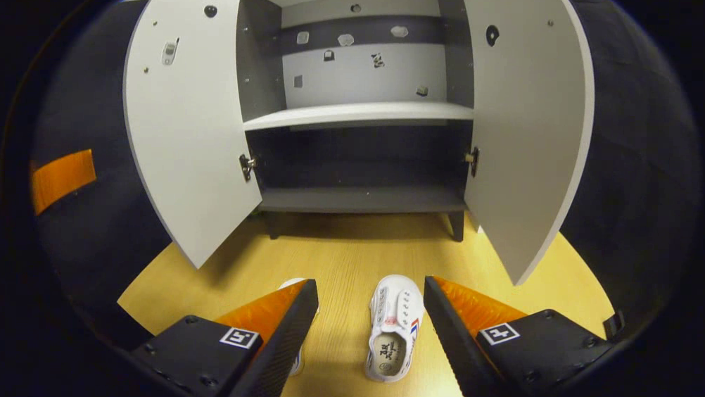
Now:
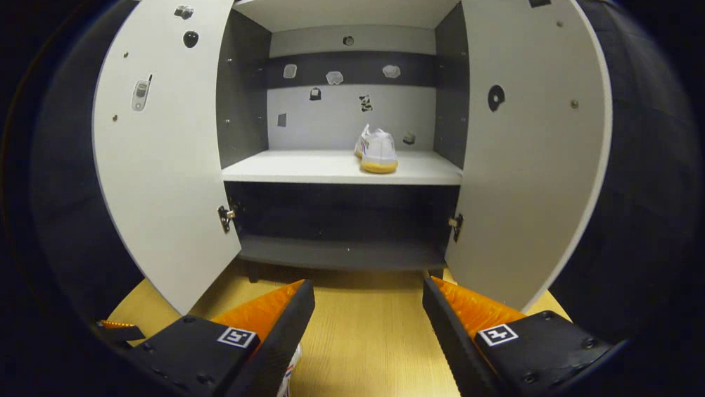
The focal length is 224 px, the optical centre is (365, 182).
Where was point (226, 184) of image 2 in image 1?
[247, 134]
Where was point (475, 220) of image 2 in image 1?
[491, 152]
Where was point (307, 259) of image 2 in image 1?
[328, 203]
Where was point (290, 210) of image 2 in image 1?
[310, 166]
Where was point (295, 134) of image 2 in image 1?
[311, 93]
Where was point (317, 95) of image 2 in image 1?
[330, 56]
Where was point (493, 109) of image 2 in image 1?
[491, 44]
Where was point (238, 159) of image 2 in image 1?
[258, 115]
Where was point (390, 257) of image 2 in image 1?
[410, 199]
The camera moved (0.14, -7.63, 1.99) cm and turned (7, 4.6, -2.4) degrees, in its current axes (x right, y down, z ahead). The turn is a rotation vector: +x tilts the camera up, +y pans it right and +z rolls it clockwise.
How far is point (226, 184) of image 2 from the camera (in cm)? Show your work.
Same point in image 1: (247, 134)
Lens distortion: too large to triangulate
Depth ≈ 39.9 cm
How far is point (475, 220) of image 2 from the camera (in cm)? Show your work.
Same point in image 1: (491, 152)
Lens distortion: too large to triangulate
Depth ≈ 31.2 cm
